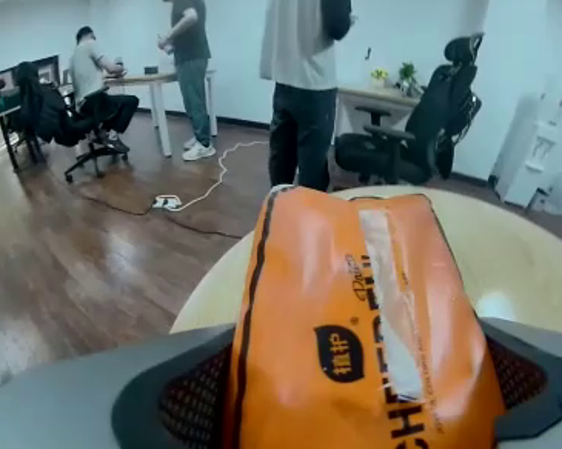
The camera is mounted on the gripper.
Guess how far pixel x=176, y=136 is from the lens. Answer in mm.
~2661 mm

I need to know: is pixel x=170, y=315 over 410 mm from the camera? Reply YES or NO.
YES

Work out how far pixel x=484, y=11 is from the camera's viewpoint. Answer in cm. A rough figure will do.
~100 cm

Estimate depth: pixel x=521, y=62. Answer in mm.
~988 mm

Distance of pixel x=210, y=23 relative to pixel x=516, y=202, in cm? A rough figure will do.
~398 cm

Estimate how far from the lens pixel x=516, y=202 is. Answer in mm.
~1491 mm

